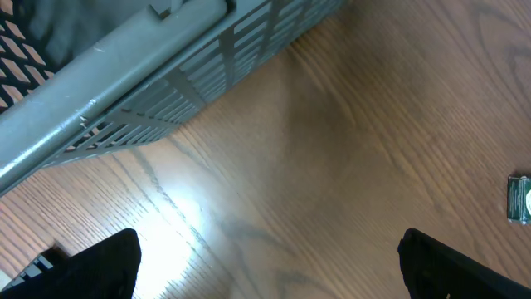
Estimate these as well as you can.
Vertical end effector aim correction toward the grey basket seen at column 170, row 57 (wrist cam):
up
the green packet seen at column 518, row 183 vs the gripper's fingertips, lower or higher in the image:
higher
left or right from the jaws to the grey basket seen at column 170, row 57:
left
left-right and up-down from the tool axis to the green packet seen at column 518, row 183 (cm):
35.0 to the right / 13.3 down
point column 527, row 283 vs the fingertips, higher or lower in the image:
lower
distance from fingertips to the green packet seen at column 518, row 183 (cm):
44.6
